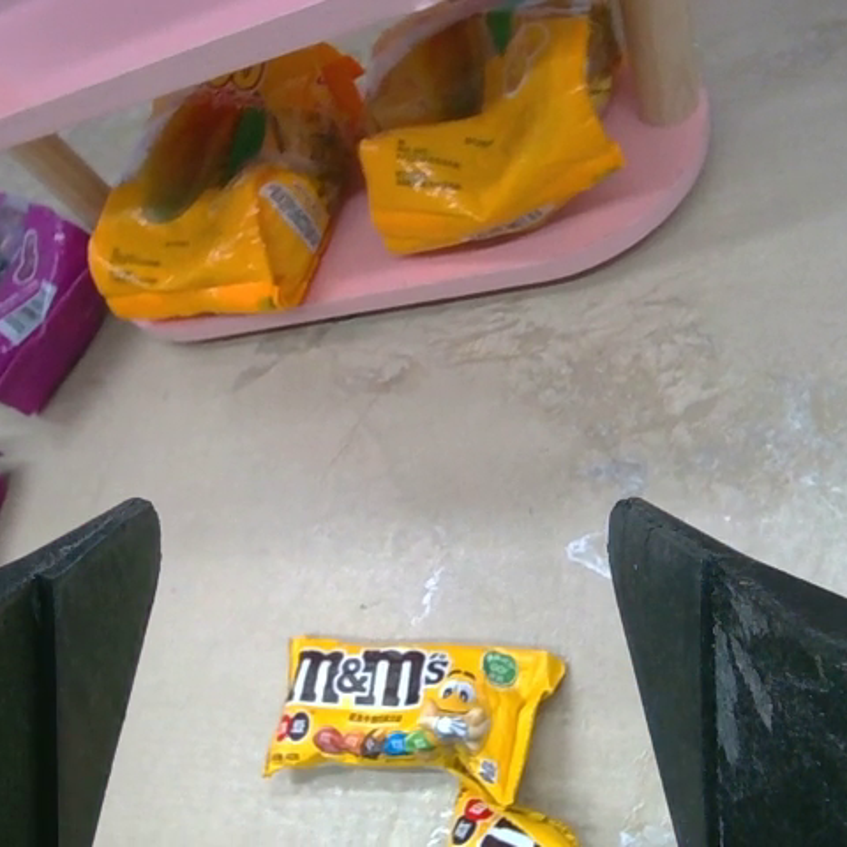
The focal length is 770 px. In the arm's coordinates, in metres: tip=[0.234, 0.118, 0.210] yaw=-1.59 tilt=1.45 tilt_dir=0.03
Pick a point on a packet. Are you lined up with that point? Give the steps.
Packet: at (396, 704)
Going straight down, the gripper lands at: (592, 710)
Offset right in the image ≈ -0.077 m
Offset up in the image ≈ 0.005 m
Image right, in the arm's axes = (cos(yaw), sin(yaw)) = (cos(-1.59), sin(-1.59)) = (-0.019, -1.000)
Image up, in the arm's axes = (-sin(yaw), cos(yaw)) = (1.000, -0.019)
Move = offset right × image right + offset up × image up = -0.077 × (-0.019, -1.000) + 0.005 × (1.000, -0.019) = (0.006, 0.077) m
Goal = tip + move = (0.234, 0.118) + (0.006, 0.077) = (0.240, 0.195) m
Length of the move = √(0.006² + 0.077²) = 0.077 m
Lined up (within 0.02 m)? 0.077 ≥ 0.02, so no
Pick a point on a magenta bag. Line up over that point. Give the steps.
Magenta bag: at (6, 309)
Going straight down, the gripper lands at: (592, 710)
Offset right in the image ≈ -0.335 m
Offset up in the image ≈ 0.270 m
Image right, in the arm's axes = (cos(yaw), sin(yaw)) = (cos(-1.59), sin(-1.59)) = (-0.019, -1.000)
Image up, in the arm's axes = (-sin(yaw), cos(yaw)) = (1.000, -0.019)
Move = offset right × image right + offset up × image up = -0.335 × (-0.019, -1.000) + 0.270 × (1.000, -0.019) = (0.276, 0.330) m
Goal = tip + move = (0.234, 0.118) + (0.276, 0.330) = (0.510, 0.448) m
Length of the move = √(0.276² + 0.330²) = 0.430 m
Lined up to begin with (within 0.02 m)? 0.430 ≥ 0.02, so no
